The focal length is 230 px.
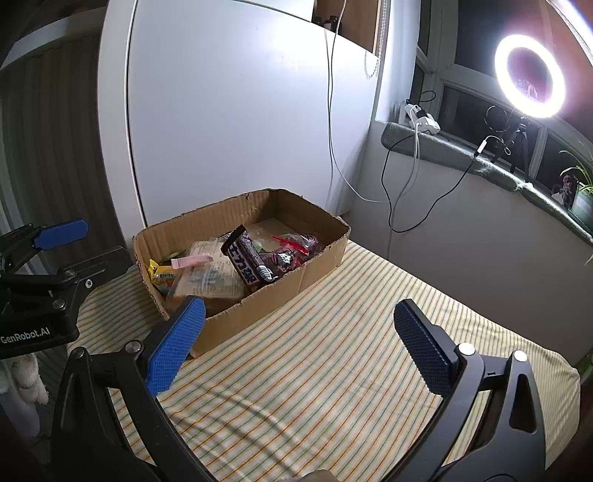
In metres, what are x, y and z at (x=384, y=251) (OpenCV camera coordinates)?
(0.283, 0.056, 0.713)

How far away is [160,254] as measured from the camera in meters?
0.28

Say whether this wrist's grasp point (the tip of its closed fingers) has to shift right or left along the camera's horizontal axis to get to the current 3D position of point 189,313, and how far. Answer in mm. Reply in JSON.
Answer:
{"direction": "left", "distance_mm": 49}

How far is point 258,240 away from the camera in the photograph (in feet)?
1.16

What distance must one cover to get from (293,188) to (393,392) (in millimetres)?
431

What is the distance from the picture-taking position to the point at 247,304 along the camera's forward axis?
0.20 meters

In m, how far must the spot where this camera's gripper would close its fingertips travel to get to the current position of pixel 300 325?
0.14

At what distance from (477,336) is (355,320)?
0.644 ft

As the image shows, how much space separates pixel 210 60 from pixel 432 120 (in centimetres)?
63.1

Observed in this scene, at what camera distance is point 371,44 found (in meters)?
0.46

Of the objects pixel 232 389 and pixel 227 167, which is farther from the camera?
pixel 227 167

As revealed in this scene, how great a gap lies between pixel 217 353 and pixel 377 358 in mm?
172

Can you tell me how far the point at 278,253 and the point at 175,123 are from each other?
0.22m

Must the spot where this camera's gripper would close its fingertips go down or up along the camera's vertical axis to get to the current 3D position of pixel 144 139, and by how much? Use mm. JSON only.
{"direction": "up", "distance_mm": 156}

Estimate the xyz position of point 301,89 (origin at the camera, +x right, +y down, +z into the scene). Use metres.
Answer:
(0.006, -0.274, 0.372)

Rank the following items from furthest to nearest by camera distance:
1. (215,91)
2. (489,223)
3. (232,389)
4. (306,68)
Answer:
(489,223), (306,68), (215,91), (232,389)

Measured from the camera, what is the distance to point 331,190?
62.0cm

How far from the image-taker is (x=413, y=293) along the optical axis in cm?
30.0

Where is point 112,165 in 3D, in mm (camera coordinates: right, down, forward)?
(-226, -84, 200)

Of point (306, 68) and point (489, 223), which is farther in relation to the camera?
point (489, 223)

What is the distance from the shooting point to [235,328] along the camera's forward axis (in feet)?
0.70

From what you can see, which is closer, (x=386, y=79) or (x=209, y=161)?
(x=209, y=161)

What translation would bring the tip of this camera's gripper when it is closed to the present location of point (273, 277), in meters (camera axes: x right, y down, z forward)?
(-0.025, 0.007, 0.095)

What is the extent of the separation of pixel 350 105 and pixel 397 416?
1.996 feet

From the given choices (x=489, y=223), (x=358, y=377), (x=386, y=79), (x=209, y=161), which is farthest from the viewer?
(x=386, y=79)

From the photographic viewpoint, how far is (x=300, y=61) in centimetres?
33.2

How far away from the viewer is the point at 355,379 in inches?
7.68
